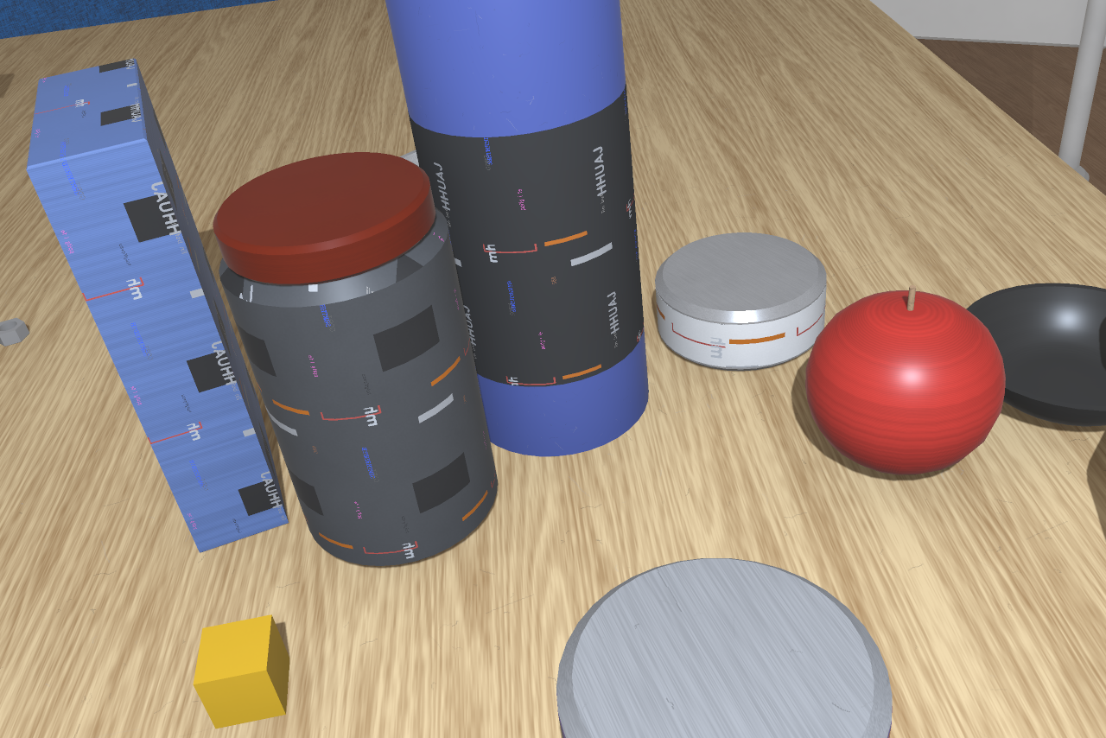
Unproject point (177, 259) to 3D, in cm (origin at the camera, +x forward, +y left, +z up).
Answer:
(36.3, 13.5, 3.9)

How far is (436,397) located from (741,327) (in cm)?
16.9

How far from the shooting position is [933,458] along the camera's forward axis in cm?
39.1

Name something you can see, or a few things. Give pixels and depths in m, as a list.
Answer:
- nut [13,332]: 0.594 m
- box [154,296]: 0.367 m

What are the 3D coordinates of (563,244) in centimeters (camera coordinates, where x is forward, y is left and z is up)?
(39.7, -0.4, 4.9)

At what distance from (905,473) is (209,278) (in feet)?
1.00

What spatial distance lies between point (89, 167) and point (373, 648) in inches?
7.82

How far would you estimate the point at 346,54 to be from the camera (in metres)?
0.98

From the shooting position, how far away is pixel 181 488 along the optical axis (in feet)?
1.35

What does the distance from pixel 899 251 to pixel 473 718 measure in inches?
14.37

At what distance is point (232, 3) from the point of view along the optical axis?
3489mm

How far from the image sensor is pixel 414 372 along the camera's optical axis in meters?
0.36

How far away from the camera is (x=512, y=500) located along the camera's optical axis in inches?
17.24

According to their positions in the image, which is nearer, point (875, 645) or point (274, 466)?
point (875, 645)

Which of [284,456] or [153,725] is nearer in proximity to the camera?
[153,725]

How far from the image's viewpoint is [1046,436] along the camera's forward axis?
432 mm

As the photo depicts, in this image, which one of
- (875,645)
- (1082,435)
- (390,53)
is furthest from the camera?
(390,53)

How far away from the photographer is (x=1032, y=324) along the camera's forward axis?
47.8 cm
